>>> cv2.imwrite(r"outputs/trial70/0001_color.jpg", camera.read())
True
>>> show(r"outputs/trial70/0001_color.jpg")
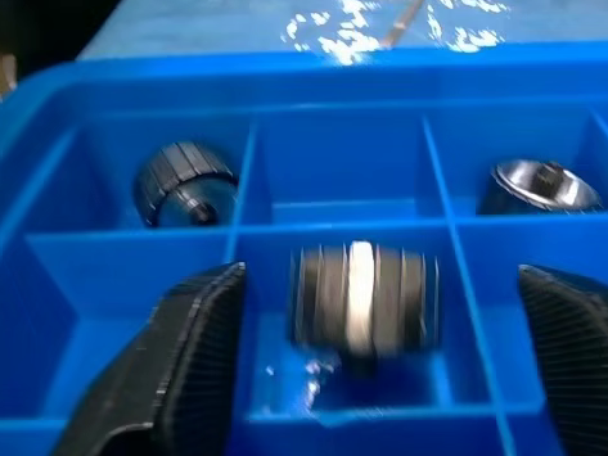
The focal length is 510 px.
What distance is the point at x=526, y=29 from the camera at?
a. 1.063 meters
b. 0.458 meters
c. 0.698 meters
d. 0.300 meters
d. 0.300 meters
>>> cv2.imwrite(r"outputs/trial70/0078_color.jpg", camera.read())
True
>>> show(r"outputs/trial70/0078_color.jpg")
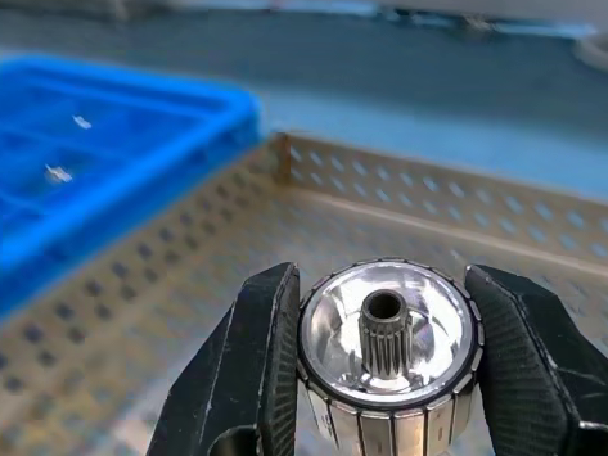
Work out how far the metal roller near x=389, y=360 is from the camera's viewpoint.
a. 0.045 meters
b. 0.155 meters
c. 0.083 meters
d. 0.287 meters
c. 0.083 meters
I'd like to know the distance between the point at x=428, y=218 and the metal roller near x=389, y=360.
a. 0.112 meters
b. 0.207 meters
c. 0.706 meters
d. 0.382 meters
b. 0.207 meters
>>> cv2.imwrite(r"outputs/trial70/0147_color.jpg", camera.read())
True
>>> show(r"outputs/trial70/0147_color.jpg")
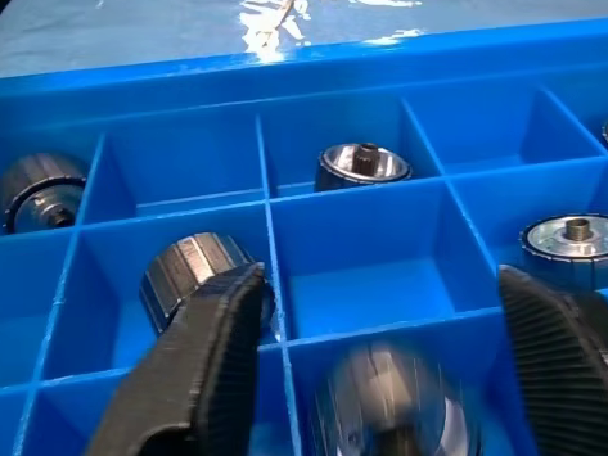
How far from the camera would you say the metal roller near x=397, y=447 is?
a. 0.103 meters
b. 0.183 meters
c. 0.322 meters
a. 0.103 meters
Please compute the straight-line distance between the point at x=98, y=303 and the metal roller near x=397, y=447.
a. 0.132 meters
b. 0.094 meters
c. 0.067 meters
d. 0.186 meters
b. 0.094 meters
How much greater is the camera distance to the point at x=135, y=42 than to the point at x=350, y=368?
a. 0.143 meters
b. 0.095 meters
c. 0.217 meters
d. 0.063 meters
c. 0.217 meters
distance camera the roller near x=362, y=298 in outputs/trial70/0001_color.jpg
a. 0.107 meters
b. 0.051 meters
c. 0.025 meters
a. 0.107 meters
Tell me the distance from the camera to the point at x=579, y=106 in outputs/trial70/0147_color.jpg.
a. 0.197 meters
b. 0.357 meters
a. 0.197 meters
